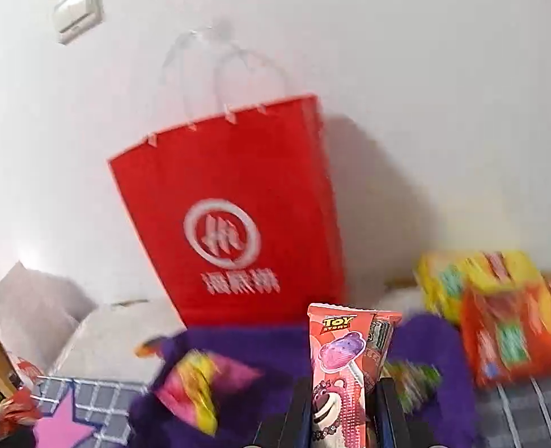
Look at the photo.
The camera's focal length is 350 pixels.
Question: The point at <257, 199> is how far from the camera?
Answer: approx. 35.3cm

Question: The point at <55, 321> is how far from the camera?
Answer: approx. 57.7cm

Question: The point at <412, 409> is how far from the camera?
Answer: approx. 26.4cm

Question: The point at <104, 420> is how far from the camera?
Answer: approx. 36.2cm

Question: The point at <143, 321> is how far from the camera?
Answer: approx. 54.7cm

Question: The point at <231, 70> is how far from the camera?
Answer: approx. 42.1cm

